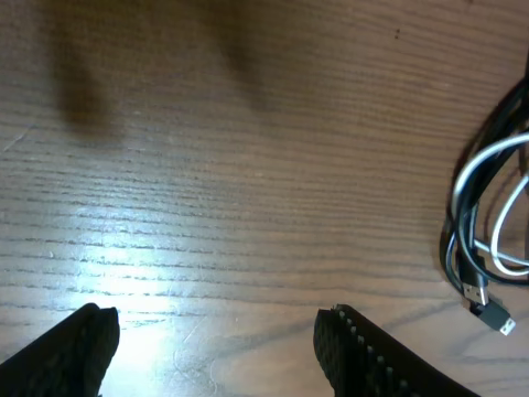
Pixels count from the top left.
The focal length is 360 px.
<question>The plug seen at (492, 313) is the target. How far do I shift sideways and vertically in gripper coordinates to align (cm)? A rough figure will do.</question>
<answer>right by 18 cm, down by 10 cm</answer>
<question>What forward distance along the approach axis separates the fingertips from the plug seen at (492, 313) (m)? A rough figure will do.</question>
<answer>approx. 0.11 m</answer>
